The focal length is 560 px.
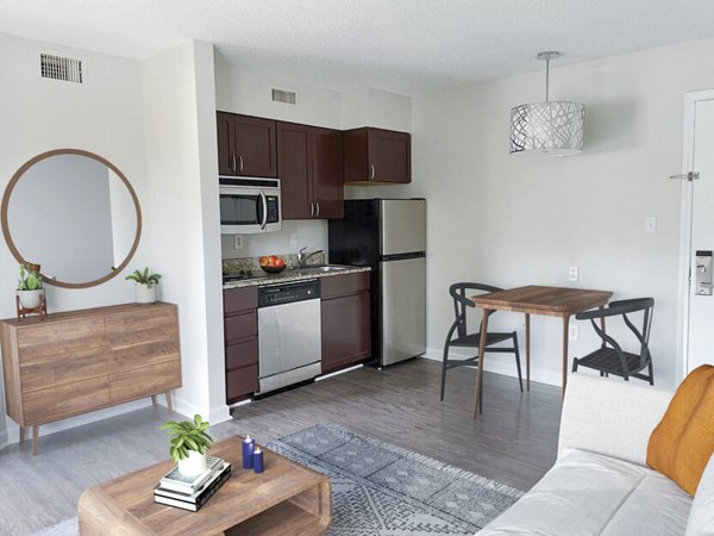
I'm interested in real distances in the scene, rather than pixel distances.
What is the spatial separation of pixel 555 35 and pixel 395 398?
268 centimetres

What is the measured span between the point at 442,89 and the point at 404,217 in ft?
3.87

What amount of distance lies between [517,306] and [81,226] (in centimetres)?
291

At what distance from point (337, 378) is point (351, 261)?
3.42ft

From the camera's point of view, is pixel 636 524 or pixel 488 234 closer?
pixel 636 524

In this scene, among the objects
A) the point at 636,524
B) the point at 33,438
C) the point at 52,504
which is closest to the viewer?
the point at 636,524

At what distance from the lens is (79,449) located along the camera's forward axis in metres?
3.34

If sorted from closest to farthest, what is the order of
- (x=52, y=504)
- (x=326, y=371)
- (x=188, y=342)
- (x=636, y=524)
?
(x=636, y=524) < (x=52, y=504) < (x=188, y=342) < (x=326, y=371)

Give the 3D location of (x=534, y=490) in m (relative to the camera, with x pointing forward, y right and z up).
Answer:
(1.95, 0.62, -0.77)

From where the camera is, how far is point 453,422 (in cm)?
366

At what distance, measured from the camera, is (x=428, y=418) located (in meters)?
3.72

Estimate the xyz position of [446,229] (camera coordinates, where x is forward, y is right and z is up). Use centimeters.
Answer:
(504, 81, 35)

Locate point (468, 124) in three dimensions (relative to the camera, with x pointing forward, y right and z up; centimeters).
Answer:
(484, 96, 124)

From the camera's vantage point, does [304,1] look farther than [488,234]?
No

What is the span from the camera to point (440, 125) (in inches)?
198

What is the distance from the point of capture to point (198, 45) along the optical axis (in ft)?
11.6

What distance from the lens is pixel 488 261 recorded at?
478 centimetres

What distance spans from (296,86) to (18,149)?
2105mm

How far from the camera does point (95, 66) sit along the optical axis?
3.75 meters

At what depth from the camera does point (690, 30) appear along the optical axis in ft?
11.3

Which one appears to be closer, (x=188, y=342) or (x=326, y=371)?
(x=188, y=342)

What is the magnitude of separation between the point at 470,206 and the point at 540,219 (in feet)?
2.12

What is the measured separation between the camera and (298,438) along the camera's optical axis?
134 inches
